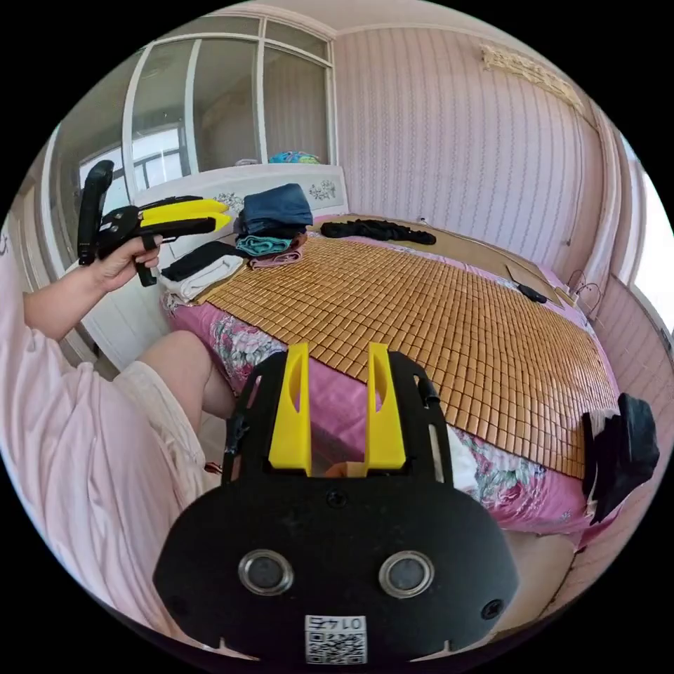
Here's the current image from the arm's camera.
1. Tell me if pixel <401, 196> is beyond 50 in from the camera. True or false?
True.
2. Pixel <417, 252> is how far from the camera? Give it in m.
1.044 m.
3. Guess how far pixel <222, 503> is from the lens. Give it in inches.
Approximately 1.6 in.
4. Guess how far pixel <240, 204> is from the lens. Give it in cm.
Maybe 106.0 cm.
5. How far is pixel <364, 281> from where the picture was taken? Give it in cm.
About 74.7 cm.
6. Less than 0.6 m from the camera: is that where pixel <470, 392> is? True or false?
True.
